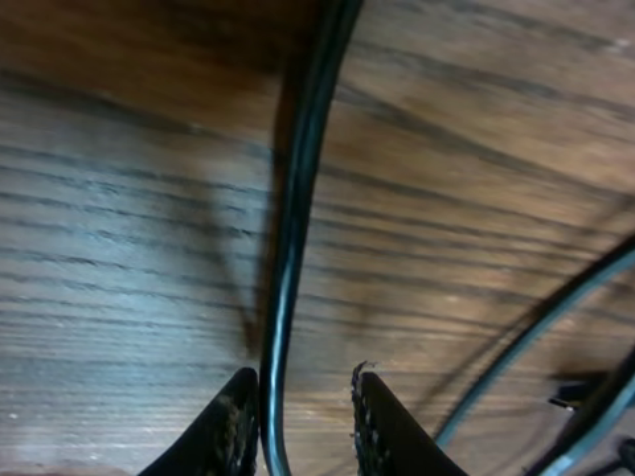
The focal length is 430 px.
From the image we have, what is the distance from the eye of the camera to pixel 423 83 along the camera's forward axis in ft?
0.205

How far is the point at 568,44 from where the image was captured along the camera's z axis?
6.2 cm

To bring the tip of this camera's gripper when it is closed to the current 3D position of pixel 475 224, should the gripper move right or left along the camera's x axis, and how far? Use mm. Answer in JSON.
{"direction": "right", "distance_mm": 33}

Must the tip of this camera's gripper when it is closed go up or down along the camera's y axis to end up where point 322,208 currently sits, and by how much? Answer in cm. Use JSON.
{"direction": "up", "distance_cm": 3.9}

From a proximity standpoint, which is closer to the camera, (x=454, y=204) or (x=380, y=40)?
(x=380, y=40)

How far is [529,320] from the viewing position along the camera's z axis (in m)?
0.111

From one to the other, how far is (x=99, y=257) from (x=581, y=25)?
0.083m

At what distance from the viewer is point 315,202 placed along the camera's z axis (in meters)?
0.073

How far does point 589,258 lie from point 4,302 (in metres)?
0.120

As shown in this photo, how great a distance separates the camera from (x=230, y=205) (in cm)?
7.1

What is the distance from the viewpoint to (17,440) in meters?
0.108

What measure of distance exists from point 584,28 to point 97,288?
0.292ft

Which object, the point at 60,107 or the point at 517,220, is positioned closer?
the point at 60,107

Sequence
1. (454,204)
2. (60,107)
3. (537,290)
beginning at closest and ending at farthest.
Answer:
(60,107) < (454,204) < (537,290)

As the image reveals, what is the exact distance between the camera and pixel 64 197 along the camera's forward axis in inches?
2.54

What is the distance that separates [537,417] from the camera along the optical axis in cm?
15.7

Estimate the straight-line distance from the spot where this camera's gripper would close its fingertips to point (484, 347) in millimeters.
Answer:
52

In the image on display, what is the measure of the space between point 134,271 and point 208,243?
1.5 cm

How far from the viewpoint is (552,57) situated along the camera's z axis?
63 mm

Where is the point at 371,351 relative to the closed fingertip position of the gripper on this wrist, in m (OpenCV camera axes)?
(0.016, -0.006, 0.013)

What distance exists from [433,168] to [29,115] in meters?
0.060

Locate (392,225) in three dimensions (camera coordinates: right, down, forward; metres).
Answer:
(0.014, -0.002, 0.080)

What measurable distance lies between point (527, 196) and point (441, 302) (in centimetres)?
3.1

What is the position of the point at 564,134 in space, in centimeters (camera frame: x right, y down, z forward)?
(4.2, -1.8, 7.3)

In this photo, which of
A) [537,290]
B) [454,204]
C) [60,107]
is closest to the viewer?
[60,107]

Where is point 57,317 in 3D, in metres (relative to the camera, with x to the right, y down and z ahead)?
(-0.050, 0.015, 0.081)
